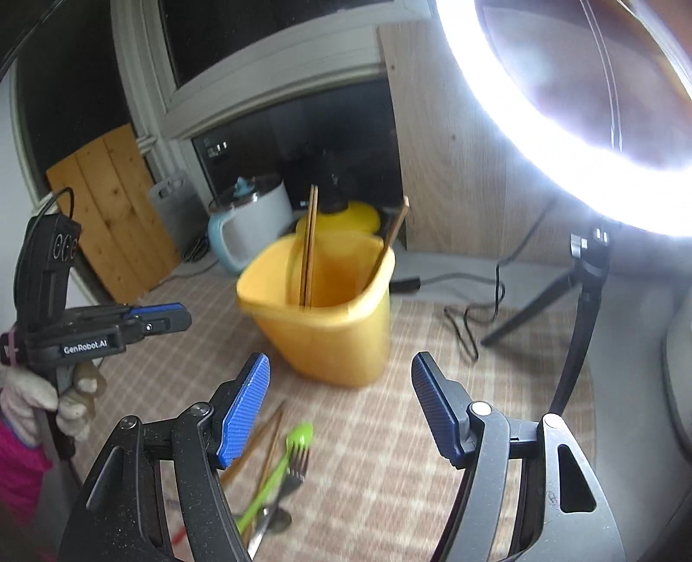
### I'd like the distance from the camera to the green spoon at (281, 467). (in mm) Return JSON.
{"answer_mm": 229}

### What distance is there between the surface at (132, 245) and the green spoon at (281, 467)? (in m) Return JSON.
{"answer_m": 0.627}

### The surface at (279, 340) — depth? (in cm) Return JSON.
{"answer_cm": 26.2}

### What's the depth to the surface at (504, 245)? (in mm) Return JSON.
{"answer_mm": 389}

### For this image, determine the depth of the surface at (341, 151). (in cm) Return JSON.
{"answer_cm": 51.7}

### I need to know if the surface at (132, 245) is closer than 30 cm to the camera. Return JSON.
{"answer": false}

